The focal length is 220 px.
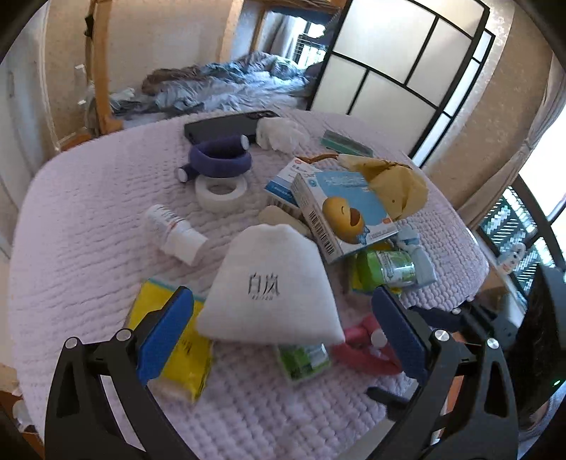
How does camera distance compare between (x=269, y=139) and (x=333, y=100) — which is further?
(x=333, y=100)

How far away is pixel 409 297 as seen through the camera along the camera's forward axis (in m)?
0.196

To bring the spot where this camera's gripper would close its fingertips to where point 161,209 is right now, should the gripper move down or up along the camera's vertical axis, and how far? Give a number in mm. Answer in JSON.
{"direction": "up", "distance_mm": 51}

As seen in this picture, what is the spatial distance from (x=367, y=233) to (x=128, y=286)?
19.7 centimetres

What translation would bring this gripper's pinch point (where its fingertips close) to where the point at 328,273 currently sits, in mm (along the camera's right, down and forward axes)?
(41, 3, 57)

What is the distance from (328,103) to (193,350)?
137.4cm

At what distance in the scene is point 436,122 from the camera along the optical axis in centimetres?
89.6

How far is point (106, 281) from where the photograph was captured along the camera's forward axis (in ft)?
0.421

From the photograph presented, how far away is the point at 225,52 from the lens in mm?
2016

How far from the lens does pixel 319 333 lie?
103 millimetres

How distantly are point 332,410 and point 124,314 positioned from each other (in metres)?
0.169

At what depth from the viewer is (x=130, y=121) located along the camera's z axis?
93.5cm

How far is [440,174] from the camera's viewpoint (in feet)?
4.458

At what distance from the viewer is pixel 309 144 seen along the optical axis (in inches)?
12.54

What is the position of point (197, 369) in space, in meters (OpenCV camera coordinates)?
(-0.050, 0.082, 0.102)

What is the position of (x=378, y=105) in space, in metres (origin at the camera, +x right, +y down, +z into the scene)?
(0.553, -0.712, 1.010)

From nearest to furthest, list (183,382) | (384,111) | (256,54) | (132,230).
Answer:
1. (183,382)
2. (132,230)
3. (384,111)
4. (256,54)

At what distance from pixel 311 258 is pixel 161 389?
0.126 m

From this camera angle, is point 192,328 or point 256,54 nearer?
point 192,328

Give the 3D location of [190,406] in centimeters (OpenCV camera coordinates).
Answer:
(-6.0, 11.6, 9.8)

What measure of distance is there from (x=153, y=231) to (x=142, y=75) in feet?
8.654

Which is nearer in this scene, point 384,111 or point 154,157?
point 154,157

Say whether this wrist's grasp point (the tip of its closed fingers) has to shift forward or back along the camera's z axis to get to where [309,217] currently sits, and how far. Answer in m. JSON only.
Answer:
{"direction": "forward", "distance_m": 0.043}

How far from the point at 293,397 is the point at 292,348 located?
41 mm

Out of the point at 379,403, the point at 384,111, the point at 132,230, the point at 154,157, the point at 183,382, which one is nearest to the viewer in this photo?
the point at 183,382

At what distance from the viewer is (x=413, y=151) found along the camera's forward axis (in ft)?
3.588

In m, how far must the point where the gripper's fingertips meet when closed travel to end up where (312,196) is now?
0.076
